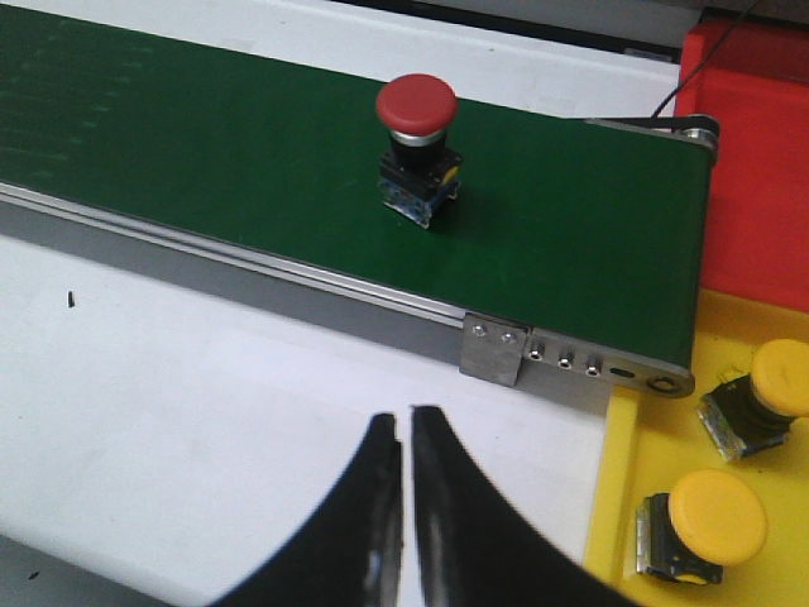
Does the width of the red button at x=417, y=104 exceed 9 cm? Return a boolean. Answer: false
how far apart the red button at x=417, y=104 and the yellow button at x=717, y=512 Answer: Estimated: 22 cm.
